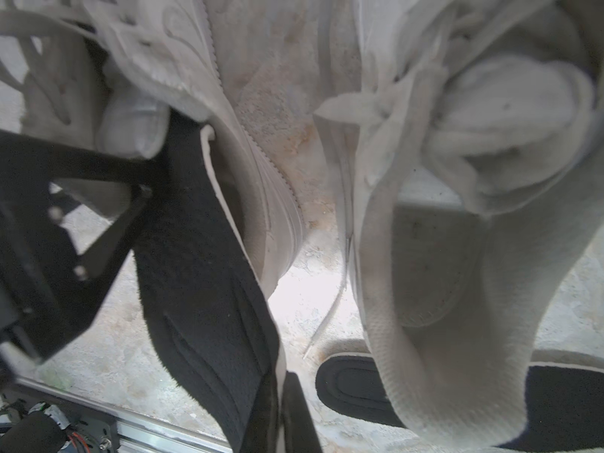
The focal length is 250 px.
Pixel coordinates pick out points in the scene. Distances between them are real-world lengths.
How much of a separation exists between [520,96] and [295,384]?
0.314ft

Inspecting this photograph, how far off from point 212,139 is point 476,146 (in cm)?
10.4

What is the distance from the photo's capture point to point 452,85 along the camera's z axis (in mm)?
76

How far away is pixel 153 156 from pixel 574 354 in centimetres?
30.6

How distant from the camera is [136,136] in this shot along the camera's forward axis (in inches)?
4.50

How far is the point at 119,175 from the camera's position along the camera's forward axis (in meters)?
0.106

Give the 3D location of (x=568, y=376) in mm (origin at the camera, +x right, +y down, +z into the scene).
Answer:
(194, 102, 201)

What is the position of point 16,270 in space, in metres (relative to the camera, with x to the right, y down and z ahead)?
(-0.090, 0.013, 0.071)

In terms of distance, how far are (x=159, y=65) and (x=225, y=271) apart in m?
0.083

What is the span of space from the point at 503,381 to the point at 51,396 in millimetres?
518

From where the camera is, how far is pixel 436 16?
75 mm

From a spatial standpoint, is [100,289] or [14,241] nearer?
[14,241]

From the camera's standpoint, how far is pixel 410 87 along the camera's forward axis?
0.237ft

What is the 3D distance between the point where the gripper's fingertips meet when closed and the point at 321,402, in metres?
0.175

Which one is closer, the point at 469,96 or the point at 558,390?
the point at 469,96

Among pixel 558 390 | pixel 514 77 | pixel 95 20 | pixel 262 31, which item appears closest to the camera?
pixel 514 77

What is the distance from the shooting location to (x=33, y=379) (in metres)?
0.326

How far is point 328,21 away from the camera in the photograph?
17.6 centimetres

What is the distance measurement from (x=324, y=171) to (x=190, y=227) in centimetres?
11.2

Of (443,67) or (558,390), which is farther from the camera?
(558,390)

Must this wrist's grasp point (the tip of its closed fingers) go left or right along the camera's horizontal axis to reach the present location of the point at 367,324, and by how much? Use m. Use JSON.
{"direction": "right", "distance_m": 0.037}

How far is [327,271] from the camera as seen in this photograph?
21.6 cm

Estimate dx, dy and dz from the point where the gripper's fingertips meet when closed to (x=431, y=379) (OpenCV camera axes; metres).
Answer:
(0.063, 0.006, 0.019)

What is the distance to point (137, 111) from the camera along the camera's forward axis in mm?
113

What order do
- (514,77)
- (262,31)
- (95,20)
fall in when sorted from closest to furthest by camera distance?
(514,77), (95,20), (262,31)

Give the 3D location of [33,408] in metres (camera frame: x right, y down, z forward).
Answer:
(-0.378, 0.239, 0.309)

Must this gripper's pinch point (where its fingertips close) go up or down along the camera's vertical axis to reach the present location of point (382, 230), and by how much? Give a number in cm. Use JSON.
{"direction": "up", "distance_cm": 5.4}
